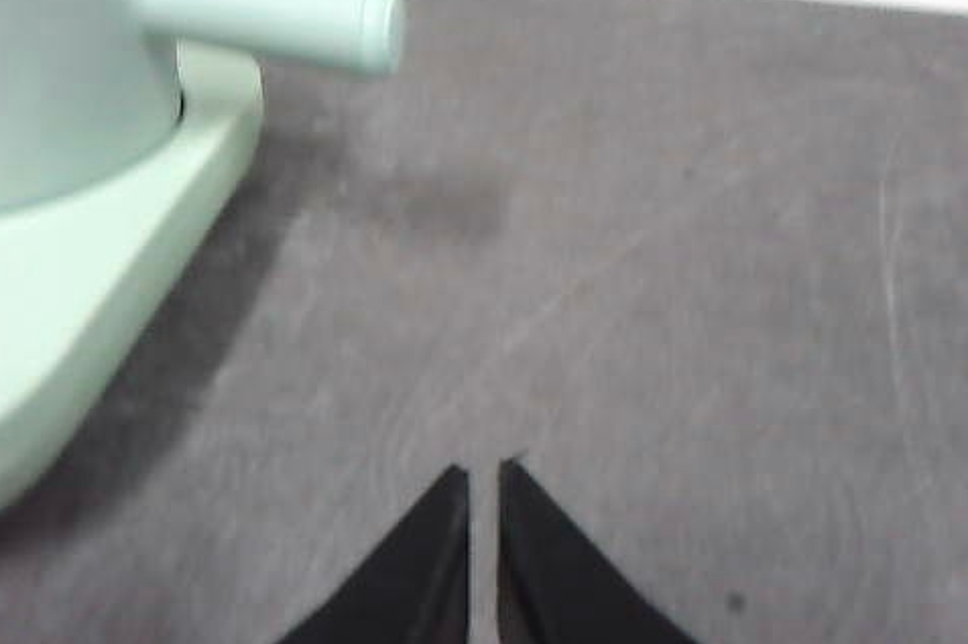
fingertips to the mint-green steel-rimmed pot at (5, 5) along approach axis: 16.1 centimetres
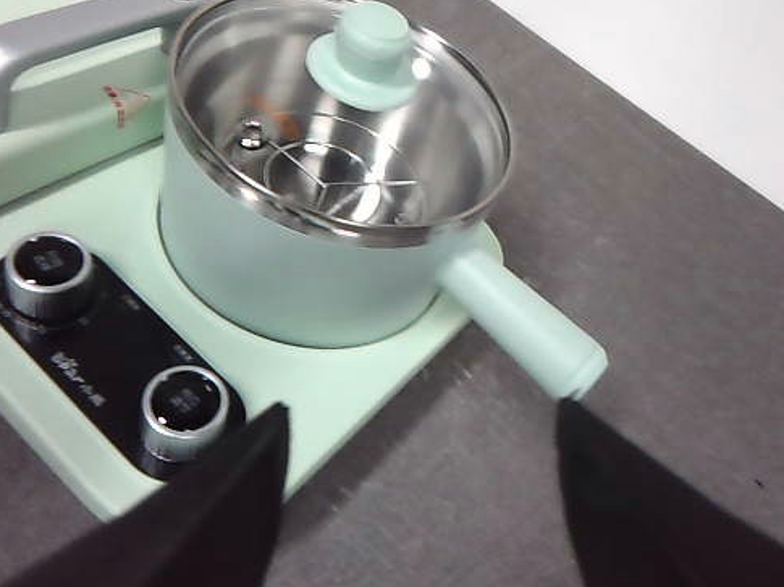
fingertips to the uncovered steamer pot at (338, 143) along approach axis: 27.1 centimetres
